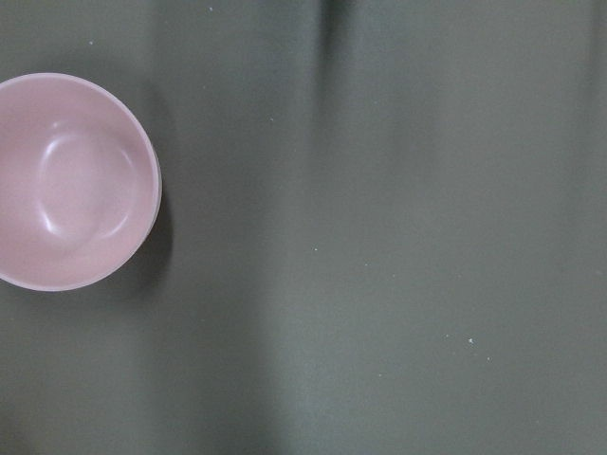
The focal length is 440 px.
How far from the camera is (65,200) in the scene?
327 mm

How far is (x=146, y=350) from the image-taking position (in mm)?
331

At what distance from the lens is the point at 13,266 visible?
292mm

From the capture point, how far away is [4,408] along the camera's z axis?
332 mm

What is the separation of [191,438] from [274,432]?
64 millimetres

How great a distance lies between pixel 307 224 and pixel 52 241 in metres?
0.189

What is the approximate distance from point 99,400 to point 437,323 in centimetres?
26.3

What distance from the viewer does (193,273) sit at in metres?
0.330

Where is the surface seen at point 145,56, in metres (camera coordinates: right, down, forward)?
(-0.117, -0.125, 0.322)

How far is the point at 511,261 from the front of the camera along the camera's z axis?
33.0 centimetres

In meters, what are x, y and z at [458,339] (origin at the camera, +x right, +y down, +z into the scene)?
(0.117, 0.086, 0.332)

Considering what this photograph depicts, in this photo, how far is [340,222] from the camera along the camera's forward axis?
0.328 m

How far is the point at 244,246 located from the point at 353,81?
0.482 ft

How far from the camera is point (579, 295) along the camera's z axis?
1.087ft

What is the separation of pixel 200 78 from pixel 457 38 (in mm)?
191

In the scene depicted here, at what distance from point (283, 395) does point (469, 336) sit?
0.149 meters

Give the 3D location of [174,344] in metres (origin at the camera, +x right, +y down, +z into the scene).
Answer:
(-0.098, 0.090, 0.331)

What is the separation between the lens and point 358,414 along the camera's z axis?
1.096ft
